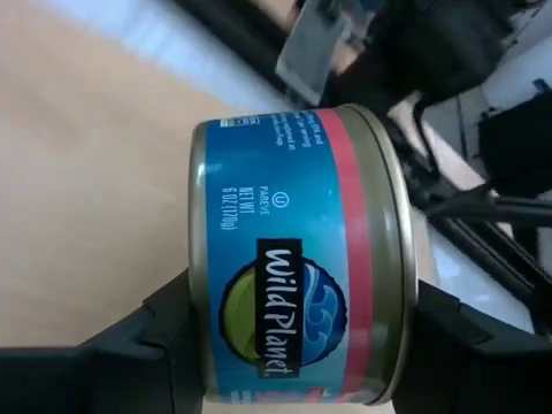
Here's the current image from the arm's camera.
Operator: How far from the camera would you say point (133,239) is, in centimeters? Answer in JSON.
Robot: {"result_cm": 14.1}
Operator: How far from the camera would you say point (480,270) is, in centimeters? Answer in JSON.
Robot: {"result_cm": 45.9}
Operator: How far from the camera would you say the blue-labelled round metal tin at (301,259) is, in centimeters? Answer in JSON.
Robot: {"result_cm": 7.3}
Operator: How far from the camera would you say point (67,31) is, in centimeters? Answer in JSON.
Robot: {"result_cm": 16.2}
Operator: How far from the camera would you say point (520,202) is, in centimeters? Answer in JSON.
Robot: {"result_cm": 38.2}
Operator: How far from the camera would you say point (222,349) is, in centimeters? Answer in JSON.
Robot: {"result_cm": 7.5}
